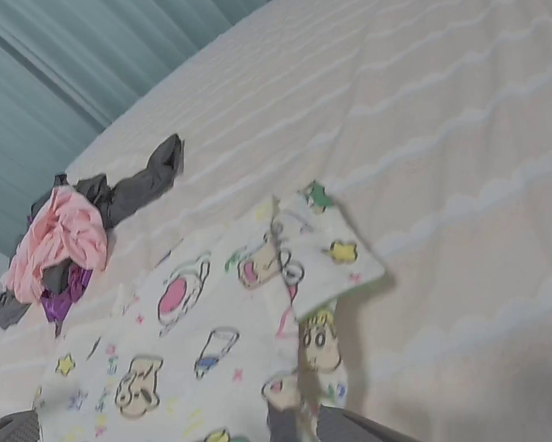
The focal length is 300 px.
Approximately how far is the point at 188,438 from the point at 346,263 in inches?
5.35

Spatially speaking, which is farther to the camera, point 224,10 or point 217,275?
point 224,10

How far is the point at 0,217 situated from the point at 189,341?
7.693ft

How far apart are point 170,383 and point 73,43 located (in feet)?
5.39

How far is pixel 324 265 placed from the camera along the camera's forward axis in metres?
0.18

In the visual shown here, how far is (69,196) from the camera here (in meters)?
0.46

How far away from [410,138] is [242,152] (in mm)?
200

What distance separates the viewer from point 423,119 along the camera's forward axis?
26.6 cm

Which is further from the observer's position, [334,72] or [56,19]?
[56,19]

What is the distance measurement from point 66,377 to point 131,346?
0.09 metres

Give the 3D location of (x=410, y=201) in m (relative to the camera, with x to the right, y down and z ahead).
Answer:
(0.098, -0.016, 0.223)

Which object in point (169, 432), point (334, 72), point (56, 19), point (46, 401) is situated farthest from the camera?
point (56, 19)

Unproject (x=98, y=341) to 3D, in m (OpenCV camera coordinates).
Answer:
(-0.146, 0.102, 0.206)

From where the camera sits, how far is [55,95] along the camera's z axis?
4.098 ft

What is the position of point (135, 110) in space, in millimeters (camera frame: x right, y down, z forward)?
(-541, -472, 1102)

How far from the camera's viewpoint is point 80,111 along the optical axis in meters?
1.35

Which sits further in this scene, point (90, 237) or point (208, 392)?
point (90, 237)

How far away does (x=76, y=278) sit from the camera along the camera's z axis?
375mm

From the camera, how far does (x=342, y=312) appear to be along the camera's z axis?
0.628 feet

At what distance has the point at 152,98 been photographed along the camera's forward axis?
104.3 cm

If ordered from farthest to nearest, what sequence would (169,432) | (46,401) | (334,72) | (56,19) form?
(56,19) > (334,72) > (46,401) > (169,432)

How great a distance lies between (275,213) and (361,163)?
10.2 cm

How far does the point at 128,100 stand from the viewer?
4.598ft
